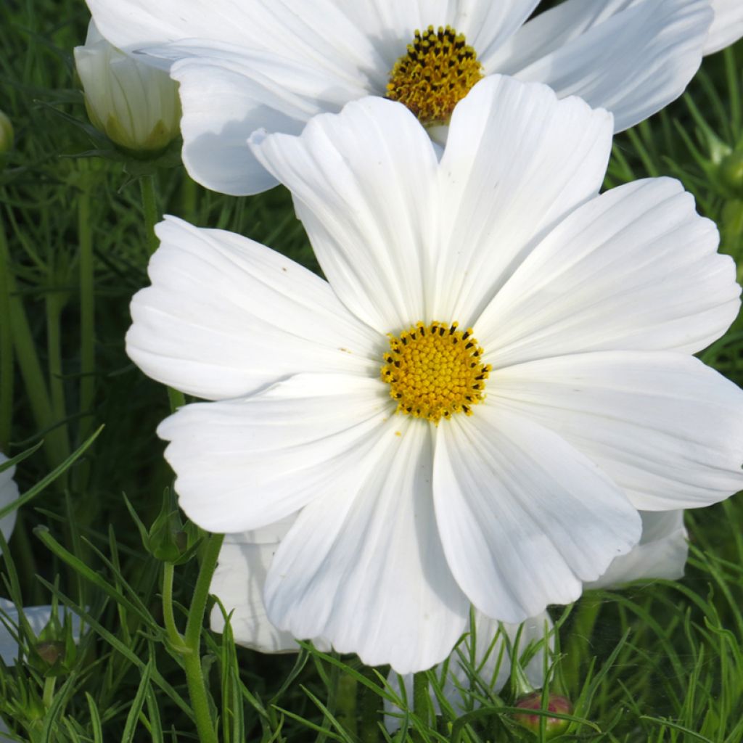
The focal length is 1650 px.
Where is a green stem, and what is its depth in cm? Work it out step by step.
Location: (86, 309)
Edge pixels: (86, 173), (86, 436)
Apparent size = 436 - 173 = 263 px
Real size ≈ 4.7 cm
Depth = focal length * real size / apparent size = 1650 * 4.7 / 263 = 29.5 cm
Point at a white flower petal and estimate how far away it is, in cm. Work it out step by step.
Location: (372, 564)
Edge pixels: (361, 657), (395, 419)
Apparent size = sqrt((395 - 361)^2 + (657 - 419)^2) = 240 px
Real size ≈ 3.0 cm
Depth = focal length * real size / apparent size = 1650 * 3.0 / 240 = 20.6 cm
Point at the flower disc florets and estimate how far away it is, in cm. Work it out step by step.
Location: (434, 371)
Edge pixels: (384, 364), (487, 378)
Apparent size = sqrt((487 - 384)^2 + (378 - 364)^2) = 104 px
Real size ≈ 1.4 cm
Depth = focal length * real size / apparent size = 1650 * 1.4 / 104 = 22.2 cm
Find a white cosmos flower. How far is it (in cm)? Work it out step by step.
Location: (488, 633)
Edge pixels: (213, 618), (681, 574)
Apparent size = sqrt((681 - 213)^2 + (618 - 574)^2) = 470 px
Real size ≈ 6.8 cm
Depth = focal length * real size / apparent size = 1650 * 6.8 / 470 = 23.9 cm
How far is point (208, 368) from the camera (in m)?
0.20
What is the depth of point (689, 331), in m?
0.22
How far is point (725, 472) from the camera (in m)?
0.21
